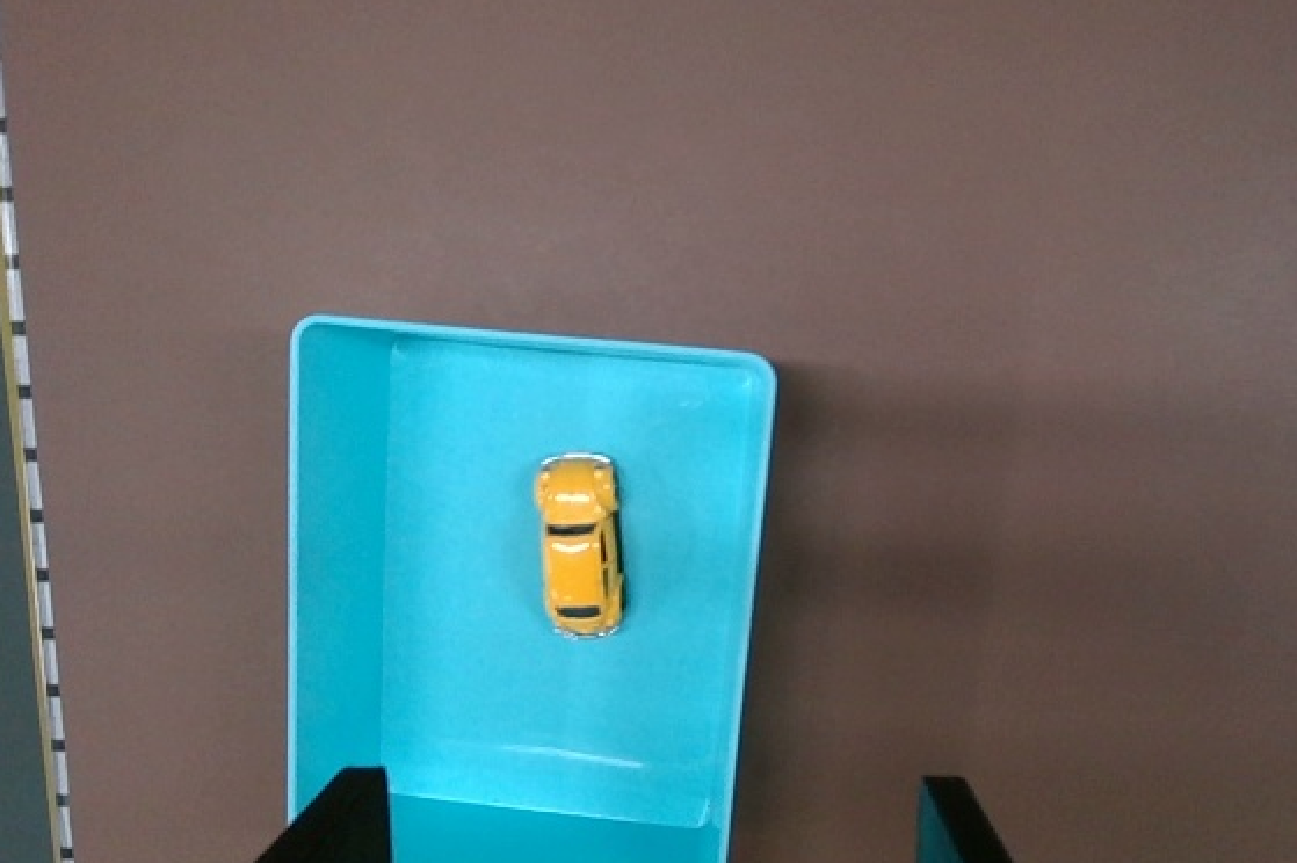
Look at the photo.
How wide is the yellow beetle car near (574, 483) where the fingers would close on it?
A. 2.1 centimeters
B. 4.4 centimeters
B
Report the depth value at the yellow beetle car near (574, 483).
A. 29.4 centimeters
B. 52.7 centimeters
B
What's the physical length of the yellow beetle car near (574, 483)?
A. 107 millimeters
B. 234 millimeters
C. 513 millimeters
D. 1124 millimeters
A
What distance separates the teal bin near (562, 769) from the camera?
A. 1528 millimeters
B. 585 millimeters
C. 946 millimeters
B
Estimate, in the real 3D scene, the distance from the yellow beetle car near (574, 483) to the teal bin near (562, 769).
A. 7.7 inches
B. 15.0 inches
A
